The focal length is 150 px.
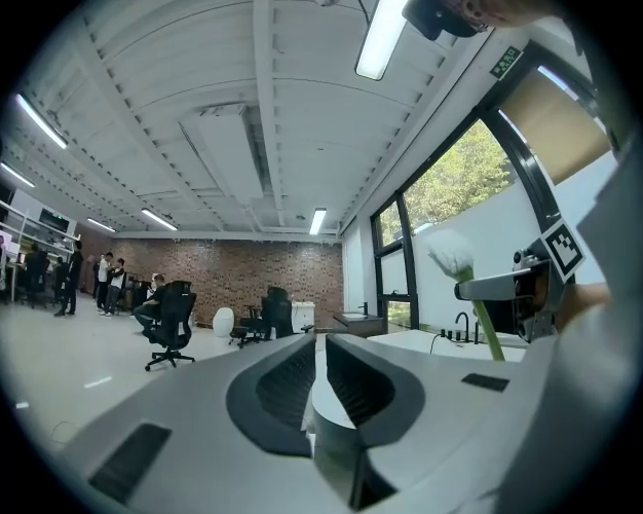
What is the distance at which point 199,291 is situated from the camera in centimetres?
577.7

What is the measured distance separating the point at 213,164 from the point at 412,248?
4.928m

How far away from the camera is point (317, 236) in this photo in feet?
23.691

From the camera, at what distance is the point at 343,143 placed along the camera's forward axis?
9.280 feet

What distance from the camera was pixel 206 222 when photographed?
19.617 ft

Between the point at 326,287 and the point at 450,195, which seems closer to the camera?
the point at 450,195

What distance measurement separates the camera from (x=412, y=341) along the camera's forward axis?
2173mm

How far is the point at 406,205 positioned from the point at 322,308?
5055 millimetres

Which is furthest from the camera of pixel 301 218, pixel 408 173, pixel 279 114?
pixel 301 218

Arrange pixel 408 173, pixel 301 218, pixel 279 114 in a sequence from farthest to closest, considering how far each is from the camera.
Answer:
1. pixel 301 218
2. pixel 408 173
3. pixel 279 114

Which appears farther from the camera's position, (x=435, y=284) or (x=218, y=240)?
(x=218, y=240)

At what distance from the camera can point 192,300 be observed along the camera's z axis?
242.6 cm

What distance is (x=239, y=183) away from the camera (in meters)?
3.093

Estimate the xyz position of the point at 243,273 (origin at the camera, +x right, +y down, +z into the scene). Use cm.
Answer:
(-332.7, 73.9, 628.0)

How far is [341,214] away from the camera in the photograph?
594.5 cm

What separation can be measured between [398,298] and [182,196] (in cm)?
741.0

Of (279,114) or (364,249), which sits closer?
(279,114)

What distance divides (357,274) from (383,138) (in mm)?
4129

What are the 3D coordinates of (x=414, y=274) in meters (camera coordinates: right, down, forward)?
(2.210, 0.438, 3.374)

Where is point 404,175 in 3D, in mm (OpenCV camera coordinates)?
(2043, -2015, 3303)

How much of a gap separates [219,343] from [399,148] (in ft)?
22.163

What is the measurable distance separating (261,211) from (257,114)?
3.434 m

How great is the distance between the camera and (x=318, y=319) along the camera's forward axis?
6.336 meters
